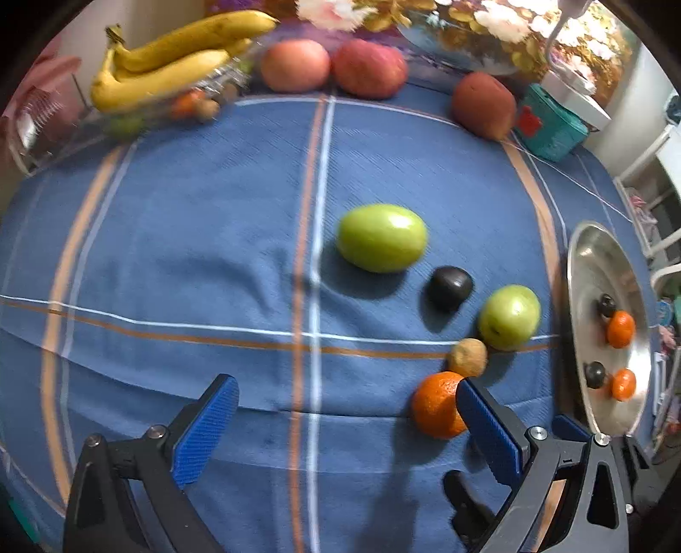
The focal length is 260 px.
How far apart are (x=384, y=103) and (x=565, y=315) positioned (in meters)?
0.262

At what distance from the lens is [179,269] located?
0.139 meters

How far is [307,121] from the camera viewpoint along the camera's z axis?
0.608 ft

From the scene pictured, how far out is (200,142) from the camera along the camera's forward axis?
170 mm

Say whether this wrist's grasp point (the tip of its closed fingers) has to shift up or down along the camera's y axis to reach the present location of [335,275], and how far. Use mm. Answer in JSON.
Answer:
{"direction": "up", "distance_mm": 48}

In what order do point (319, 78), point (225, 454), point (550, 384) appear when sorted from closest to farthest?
point (225, 454) → point (550, 384) → point (319, 78)

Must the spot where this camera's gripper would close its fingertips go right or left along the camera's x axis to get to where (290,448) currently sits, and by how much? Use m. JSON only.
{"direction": "left", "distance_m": 0.028}

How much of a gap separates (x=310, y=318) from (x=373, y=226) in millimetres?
59

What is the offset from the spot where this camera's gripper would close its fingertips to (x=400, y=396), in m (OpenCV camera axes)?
(0.031, 0.019, 0.005)

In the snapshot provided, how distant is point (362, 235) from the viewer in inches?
5.11

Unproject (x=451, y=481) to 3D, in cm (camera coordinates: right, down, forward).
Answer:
(5.1, 8.7, 9.5)

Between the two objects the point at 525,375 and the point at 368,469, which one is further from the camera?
the point at 525,375

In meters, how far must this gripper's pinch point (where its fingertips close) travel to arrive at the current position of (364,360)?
0.014

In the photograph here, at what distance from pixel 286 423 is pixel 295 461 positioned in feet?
0.074

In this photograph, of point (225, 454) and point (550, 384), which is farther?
point (550, 384)

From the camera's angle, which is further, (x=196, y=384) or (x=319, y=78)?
(x=319, y=78)

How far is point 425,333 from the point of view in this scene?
148mm

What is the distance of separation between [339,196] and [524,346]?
0.168 meters

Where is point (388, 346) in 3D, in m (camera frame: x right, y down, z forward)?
(0.025, 0.026, 0.143)

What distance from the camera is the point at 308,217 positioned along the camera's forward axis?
0.159 meters

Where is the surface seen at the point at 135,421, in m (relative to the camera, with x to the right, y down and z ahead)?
(-0.129, 0.075, 0.108)

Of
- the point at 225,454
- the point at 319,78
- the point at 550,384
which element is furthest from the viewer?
the point at 319,78

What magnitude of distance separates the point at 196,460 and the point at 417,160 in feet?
0.758

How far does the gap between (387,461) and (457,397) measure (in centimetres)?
5.7

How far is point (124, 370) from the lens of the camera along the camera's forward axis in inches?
4.58

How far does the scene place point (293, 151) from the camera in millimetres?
173

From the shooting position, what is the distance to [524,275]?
168mm
